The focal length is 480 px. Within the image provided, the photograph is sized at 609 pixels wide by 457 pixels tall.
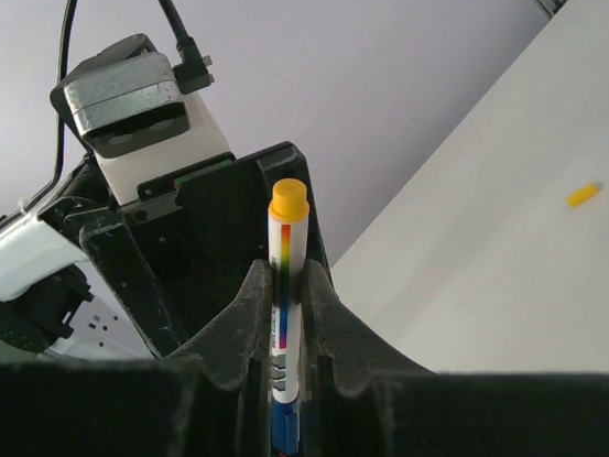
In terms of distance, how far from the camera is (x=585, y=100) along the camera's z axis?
23.37 inches

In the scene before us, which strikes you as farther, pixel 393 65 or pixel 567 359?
pixel 393 65

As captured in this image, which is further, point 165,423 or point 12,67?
point 12,67

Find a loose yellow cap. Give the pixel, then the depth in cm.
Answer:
[583,194], 51.3 cm

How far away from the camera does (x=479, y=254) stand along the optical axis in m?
0.587

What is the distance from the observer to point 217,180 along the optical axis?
22.3 cm

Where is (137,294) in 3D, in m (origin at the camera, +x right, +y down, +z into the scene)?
(-0.075, 0.030, 0.213)

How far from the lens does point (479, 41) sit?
81.2 cm

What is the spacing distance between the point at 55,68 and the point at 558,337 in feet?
2.490

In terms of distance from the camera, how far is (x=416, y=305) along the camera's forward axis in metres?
0.627

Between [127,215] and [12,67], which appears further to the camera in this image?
[12,67]

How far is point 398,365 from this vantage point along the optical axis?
0.076m

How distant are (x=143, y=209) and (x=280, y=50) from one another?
614 millimetres

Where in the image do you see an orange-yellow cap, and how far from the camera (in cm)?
(290, 198), 11.9 cm

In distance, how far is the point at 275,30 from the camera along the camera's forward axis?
2.457 feet

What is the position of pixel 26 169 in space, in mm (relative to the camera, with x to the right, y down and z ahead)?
(-454, -98, 760)

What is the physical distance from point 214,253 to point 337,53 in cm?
63.0

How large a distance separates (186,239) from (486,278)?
428 mm

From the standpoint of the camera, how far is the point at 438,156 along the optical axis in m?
0.795

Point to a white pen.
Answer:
(284, 313)
